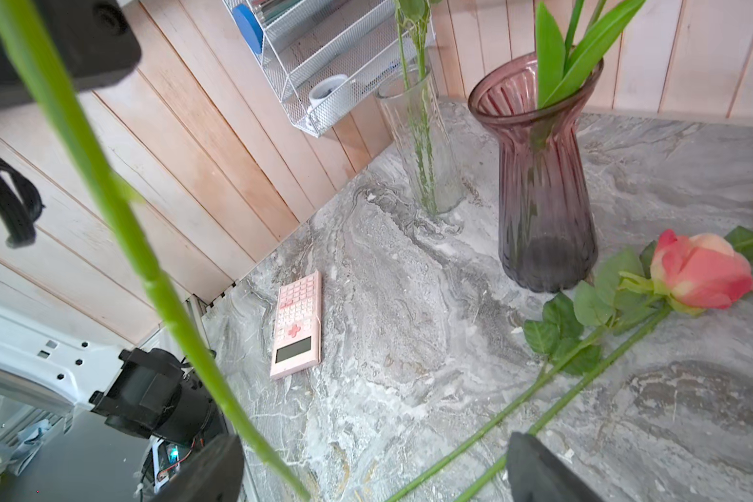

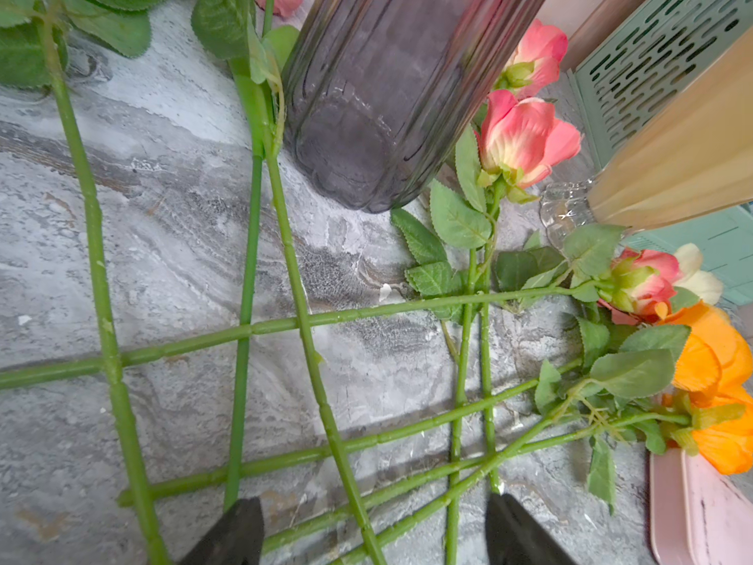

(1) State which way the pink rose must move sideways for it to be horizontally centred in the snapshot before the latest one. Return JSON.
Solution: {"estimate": "left"}
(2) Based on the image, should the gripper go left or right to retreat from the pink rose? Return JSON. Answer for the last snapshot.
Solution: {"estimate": "left"}
